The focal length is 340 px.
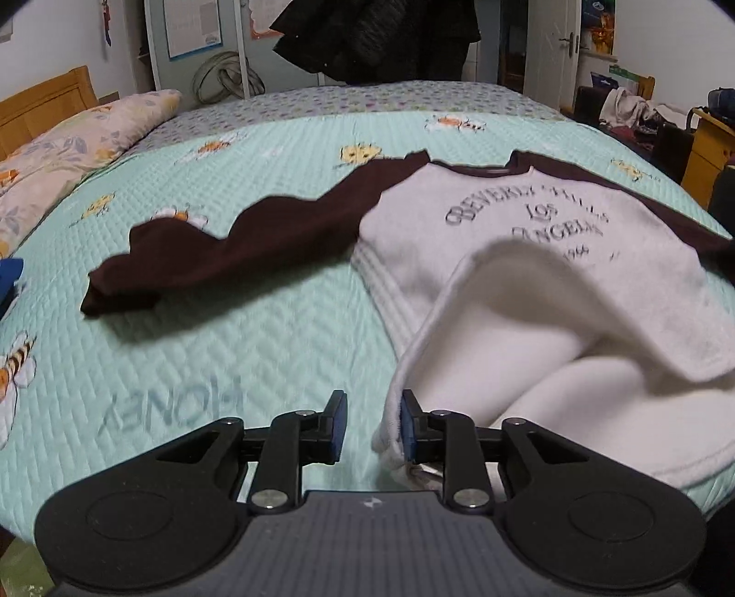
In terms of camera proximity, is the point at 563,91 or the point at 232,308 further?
the point at 563,91

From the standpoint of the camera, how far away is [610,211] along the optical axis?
367mm

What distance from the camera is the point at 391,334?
255 millimetres

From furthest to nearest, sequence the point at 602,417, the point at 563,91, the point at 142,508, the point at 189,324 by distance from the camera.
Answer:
the point at 563,91 → the point at 189,324 → the point at 602,417 → the point at 142,508

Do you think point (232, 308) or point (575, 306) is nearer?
point (575, 306)

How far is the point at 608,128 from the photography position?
4.309ft

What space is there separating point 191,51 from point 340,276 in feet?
8.505

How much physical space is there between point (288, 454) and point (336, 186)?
0.390 m

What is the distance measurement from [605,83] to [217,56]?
8.465 feet

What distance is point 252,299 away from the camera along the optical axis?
0.291 metres

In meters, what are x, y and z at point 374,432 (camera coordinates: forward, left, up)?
(0.200, -0.001, -0.068)

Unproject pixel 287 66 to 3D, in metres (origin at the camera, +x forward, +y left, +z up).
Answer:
(1.881, 0.589, 1.759)

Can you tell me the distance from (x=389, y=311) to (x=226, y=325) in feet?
0.442

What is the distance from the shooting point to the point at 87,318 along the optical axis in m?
0.286

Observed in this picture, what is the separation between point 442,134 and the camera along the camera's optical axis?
62.8 centimetres

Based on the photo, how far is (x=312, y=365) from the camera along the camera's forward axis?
0.239 meters

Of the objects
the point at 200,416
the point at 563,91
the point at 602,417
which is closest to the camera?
the point at 602,417

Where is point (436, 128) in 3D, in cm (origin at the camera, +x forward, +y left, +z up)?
(66.6, -14.0, 41.8)

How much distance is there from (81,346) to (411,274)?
1.097 feet

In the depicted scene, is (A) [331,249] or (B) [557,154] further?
(B) [557,154]

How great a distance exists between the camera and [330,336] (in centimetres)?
25.8

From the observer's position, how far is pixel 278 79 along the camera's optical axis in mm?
1937

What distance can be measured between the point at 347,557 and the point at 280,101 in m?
1.405
